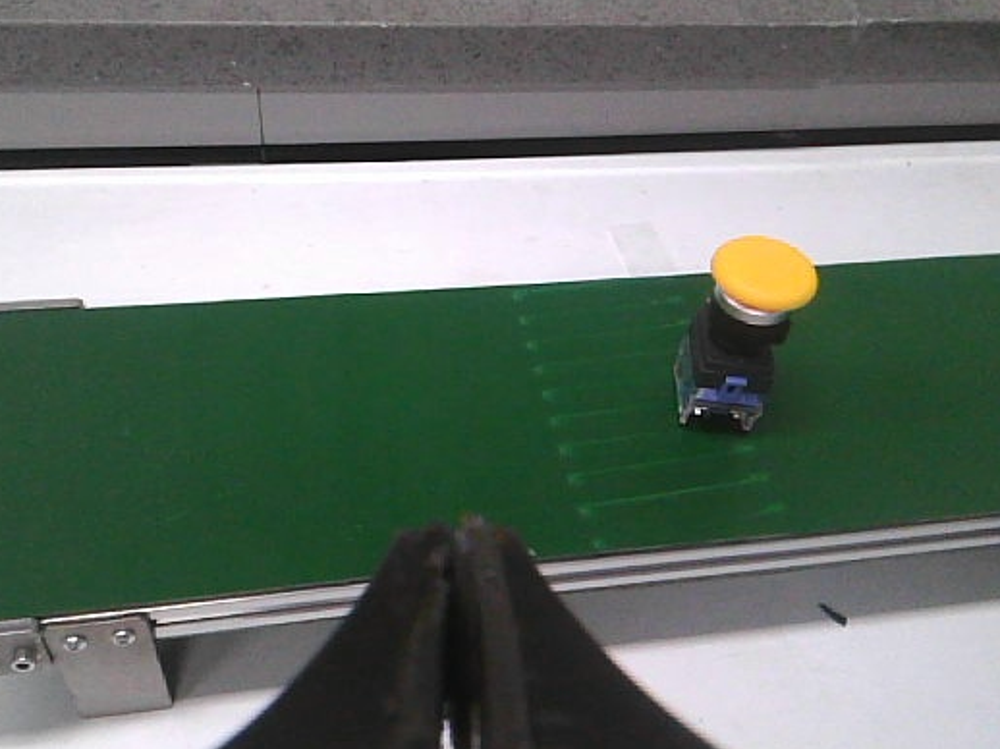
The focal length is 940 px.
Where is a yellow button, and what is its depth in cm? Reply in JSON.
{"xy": [765, 273], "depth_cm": 35.0}
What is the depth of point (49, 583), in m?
0.32
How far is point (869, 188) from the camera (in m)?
0.64
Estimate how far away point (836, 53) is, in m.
0.60
